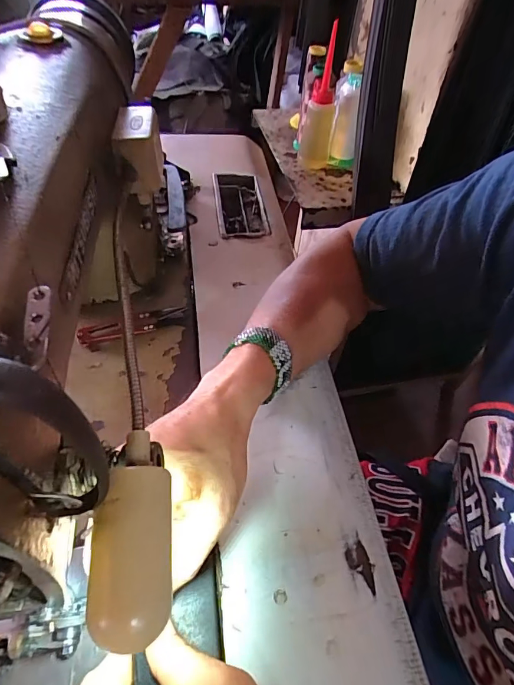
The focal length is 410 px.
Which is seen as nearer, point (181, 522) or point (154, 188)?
point (181, 522)

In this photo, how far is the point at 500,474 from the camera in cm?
27.9

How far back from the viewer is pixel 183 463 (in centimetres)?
22.8

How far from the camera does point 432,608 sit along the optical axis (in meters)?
0.417

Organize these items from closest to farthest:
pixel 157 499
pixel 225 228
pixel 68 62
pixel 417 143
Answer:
pixel 157 499 → pixel 68 62 → pixel 225 228 → pixel 417 143

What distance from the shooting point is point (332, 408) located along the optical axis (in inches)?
14.50

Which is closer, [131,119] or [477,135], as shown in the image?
[131,119]

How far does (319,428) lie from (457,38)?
495 mm

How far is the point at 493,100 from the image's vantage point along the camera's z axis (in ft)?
1.612

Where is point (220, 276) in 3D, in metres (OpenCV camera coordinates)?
(-0.040, -0.071, 0.441)

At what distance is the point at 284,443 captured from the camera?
1.078 ft

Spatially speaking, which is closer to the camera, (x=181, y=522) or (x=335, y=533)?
(x=181, y=522)

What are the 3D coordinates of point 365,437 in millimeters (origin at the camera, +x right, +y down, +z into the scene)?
(345, 300, 1302)

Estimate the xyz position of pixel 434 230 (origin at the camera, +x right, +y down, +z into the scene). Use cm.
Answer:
(13.5, -8.5, 31.3)

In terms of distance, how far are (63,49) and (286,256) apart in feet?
0.935

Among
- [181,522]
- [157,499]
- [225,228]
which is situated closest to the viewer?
[157,499]

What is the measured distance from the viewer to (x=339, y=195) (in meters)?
0.649

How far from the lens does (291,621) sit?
0.254 metres

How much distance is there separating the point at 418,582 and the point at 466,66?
595 millimetres

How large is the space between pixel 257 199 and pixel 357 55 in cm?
36.5

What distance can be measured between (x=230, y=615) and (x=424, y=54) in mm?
680

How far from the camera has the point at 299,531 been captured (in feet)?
0.943

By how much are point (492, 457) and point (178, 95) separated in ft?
5.982
